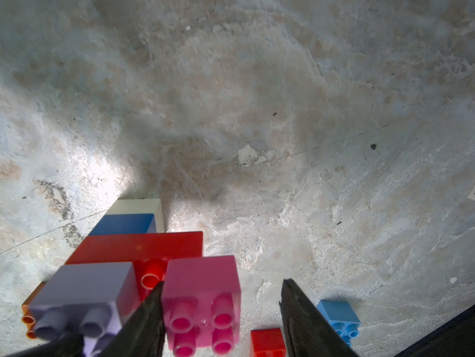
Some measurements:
1. Which sideways nudge to the lilac brick at [85, 287] is the risky one with the pink brick at [200, 290] nearby, left or right from the camera's view?
Right.
2. Passing an item from the spot of the lilac brick at [85, 287] to the spot of the pink brick at [200, 290], which image direction does it move: right or left?
Right.
